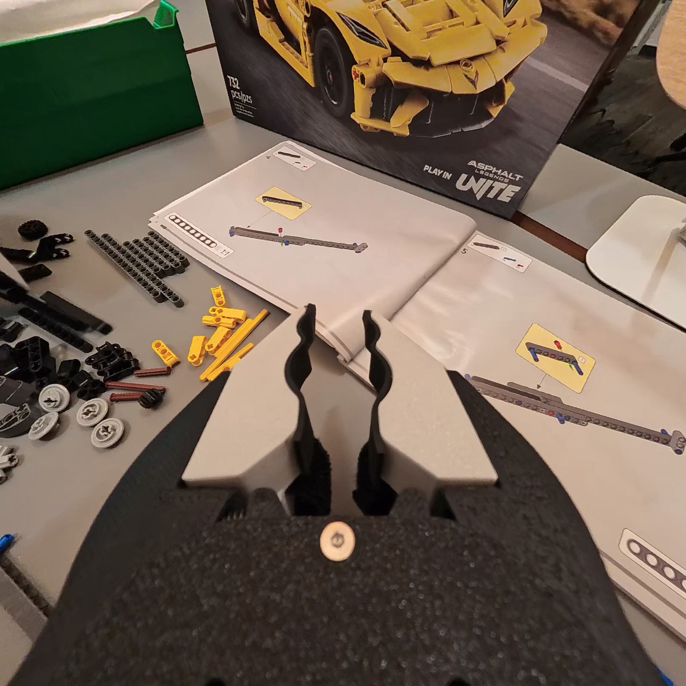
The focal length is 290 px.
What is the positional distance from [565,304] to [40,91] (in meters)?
0.516

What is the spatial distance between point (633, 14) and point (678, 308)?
205 millimetres

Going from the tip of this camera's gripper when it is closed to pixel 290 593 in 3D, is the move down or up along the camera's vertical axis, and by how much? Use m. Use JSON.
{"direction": "down", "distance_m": 0.053}

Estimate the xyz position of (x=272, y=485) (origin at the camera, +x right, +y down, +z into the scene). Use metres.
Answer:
(-0.017, 0.034, 0.069)

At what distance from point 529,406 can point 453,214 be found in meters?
0.187

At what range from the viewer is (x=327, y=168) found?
33.3 centimetres

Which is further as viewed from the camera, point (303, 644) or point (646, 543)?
point (646, 543)

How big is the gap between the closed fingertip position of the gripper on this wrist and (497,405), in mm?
126

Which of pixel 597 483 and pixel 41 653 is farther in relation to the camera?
pixel 597 483

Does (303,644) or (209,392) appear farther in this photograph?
(209,392)

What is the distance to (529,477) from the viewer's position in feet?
0.208

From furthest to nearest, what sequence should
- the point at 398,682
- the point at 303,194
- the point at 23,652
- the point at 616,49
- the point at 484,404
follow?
the point at 303,194
the point at 616,49
the point at 23,652
the point at 484,404
the point at 398,682

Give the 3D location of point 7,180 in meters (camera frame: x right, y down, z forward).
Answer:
(-0.358, -0.174, 0.307)

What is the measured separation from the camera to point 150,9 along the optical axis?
0.293 m

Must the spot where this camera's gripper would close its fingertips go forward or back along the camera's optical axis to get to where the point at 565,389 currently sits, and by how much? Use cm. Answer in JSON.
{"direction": "forward", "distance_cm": 4.7}

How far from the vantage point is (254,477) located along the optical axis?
0.064 meters

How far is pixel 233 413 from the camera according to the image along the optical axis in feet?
0.260

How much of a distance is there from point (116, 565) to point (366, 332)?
103 mm

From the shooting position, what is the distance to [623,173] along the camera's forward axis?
33.2cm

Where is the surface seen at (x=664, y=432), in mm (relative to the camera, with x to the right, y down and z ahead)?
(205, 58, 184)

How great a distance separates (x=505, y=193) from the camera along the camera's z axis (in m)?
0.274

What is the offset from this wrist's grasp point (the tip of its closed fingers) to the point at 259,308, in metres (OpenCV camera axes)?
(-0.068, -0.014, 0.086)

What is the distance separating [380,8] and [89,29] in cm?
26.8

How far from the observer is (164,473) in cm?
6.4

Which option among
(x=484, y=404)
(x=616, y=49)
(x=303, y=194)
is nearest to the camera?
(x=484, y=404)

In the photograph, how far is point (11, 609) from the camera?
0.140 m

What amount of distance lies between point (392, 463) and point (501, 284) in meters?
0.227
